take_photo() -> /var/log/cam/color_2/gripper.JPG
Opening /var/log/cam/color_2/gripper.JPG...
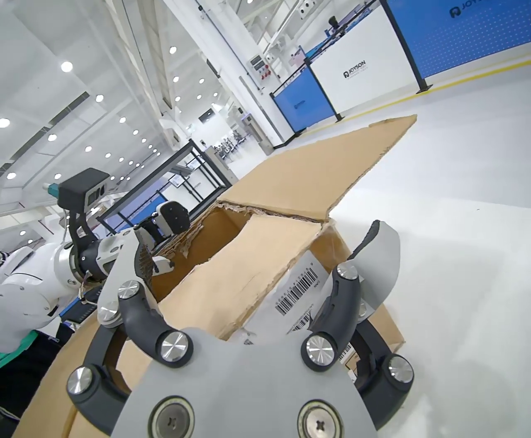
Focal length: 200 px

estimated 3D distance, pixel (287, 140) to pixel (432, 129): 3.34 m
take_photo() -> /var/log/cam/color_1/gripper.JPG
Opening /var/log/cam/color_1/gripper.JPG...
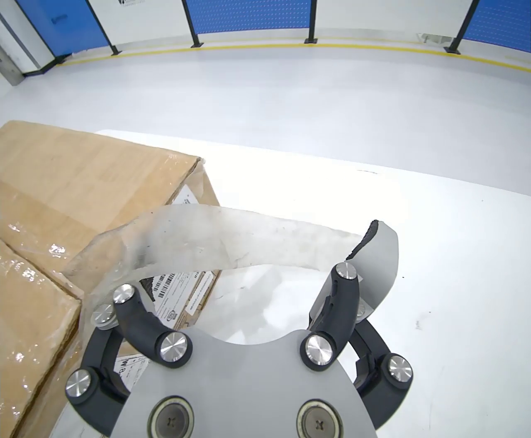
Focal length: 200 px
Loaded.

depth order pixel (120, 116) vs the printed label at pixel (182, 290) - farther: pixel (120, 116)
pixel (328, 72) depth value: 1.74 m
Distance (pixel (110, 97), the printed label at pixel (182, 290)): 2.63 m
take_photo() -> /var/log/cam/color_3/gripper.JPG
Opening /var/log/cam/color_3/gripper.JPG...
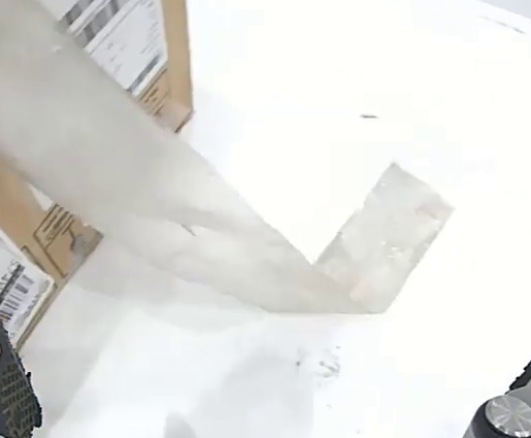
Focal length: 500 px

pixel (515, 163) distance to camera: 0.32 m
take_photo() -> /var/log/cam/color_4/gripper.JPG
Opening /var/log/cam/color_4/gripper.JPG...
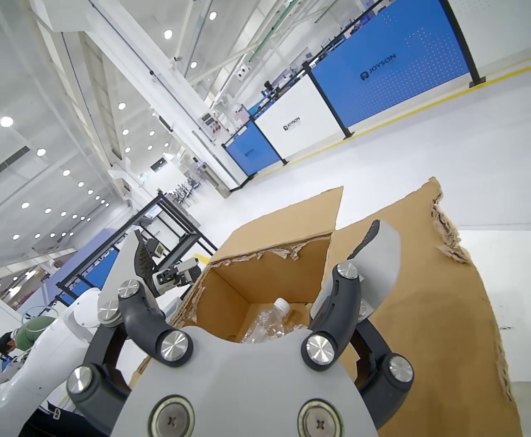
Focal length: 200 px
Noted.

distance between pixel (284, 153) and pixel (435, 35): 2.66 m
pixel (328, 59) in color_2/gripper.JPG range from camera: 2.90 m
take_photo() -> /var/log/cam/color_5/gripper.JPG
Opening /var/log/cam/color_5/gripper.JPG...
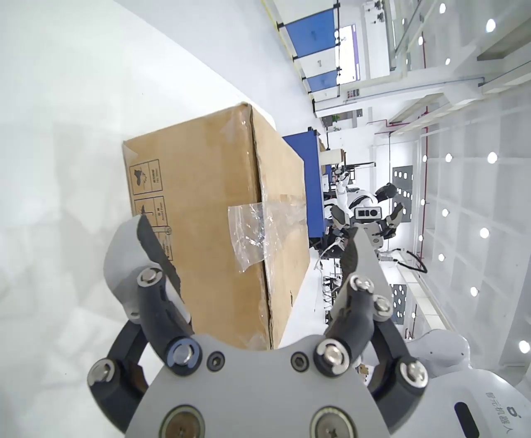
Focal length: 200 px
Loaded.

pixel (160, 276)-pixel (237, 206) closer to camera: pixel (160, 276)
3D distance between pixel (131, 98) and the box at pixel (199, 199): 0.17 m
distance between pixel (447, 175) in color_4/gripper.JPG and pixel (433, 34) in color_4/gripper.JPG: 1.57 m
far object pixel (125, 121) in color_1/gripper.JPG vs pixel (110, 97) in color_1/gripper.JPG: pixel (110, 97) in color_1/gripper.JPG
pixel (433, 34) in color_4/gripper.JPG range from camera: 1.60 m
